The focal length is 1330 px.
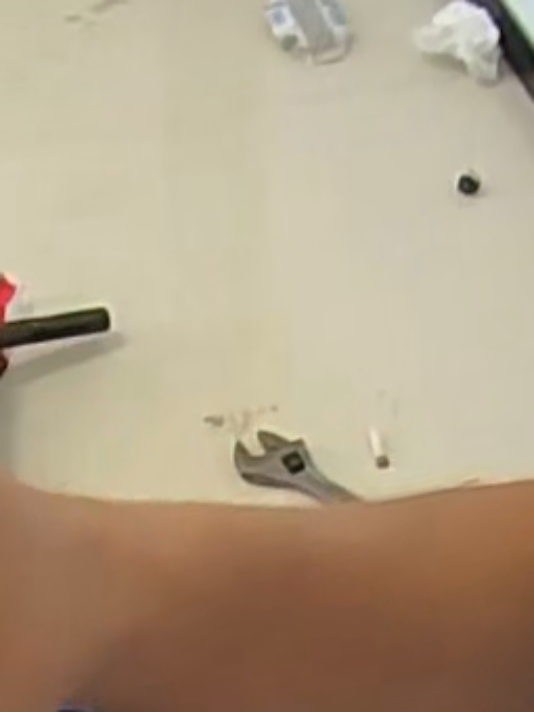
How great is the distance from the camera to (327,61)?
4.523 feet

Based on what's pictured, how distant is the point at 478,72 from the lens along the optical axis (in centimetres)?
136.6

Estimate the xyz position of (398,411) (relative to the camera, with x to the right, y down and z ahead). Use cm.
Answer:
(10.5, 4.4, 106.1)

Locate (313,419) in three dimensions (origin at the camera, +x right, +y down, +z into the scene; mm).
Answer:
(37, 51, 1065)

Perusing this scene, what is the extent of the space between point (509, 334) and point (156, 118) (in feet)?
1.453

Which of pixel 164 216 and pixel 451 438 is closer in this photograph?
pixel 451 438

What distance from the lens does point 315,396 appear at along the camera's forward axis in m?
1.079

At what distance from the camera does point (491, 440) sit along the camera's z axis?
106.8 centimetres

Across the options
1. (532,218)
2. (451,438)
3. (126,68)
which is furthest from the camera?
(126,68)

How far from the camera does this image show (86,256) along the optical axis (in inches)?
47.74

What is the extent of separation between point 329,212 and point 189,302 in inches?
6.54

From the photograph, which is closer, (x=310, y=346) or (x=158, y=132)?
(x=310, y=346)

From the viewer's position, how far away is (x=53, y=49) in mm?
1417

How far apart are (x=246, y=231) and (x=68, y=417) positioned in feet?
0.858

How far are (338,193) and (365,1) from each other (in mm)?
261

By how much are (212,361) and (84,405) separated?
0.115 metres

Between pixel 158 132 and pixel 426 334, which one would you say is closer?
pixel 426 334

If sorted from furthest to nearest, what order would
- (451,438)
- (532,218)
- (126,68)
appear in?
(126,68) > (532,218) > (451,438)

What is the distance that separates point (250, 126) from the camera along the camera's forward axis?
1.337m

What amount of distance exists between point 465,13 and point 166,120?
0.320 metres

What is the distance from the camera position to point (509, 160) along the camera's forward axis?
1.290m

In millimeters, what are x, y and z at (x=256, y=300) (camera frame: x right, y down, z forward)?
(-9, -49, 1183)

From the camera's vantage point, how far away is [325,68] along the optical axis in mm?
1373
